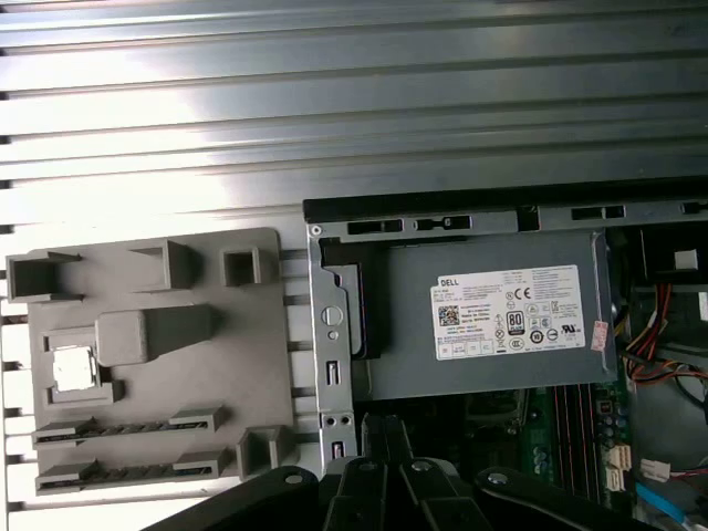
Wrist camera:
Input: Depth of point 237,507 from the viewer?
Output: approx. 9.0 centimetres
Input: distance from point 252,151 to point 261,105?
Output: approx. 4.2 centimetres
Input: Say which is more distant from the camera: point 42,334 or point 477,356.
Output: point 42,334
Input: Tell me if point 294,491 is beyond 5 centimetres from the camera. (yes/no)
Output: yes
Input: What depth would a depth sensor at the camera report for point 252,151?
Output: approx. 38.6 centimetres
Input: Along the viewing direction, how far away is point 252,285?
Output: approx. 37.5 centimetres
Input: I want to know how far point 261,105 is from the camera.
Output: approx. 38.8 centimetres
